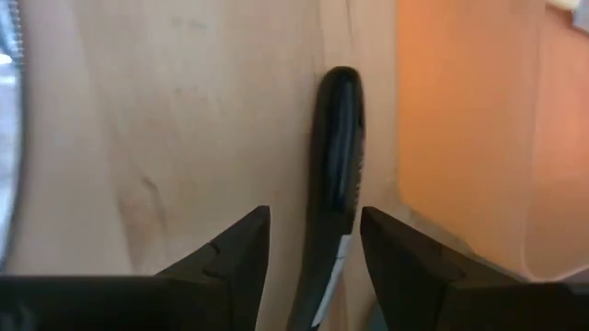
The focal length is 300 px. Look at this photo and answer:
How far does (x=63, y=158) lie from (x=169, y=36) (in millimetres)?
58

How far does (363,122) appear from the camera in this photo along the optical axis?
0.411 feet

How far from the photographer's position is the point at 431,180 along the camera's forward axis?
0.456 ft

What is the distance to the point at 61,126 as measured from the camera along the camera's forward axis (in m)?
0.103

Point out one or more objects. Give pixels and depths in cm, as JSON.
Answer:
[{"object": "black ladle handle", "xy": [336, 175], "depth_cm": 11.9}]

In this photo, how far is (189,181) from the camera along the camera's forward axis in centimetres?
12.1

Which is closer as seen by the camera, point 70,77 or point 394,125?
point 70,77

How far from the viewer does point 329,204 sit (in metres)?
0.119

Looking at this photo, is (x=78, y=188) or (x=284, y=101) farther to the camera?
(x=284, y=101)

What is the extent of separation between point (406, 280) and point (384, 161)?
8.7cm

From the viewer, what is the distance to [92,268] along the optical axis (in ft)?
0.369

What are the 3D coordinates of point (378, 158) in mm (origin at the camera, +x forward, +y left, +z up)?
(151, -44, 4)

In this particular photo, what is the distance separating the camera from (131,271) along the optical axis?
0.118 metres

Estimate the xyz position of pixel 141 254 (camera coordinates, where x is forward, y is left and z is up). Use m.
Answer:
(0.118, 0.060, -0.035)

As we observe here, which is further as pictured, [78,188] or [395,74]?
[395,74]

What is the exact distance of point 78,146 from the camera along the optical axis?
10.6cm

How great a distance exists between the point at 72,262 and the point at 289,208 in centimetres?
8.7

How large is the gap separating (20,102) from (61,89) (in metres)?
0.012
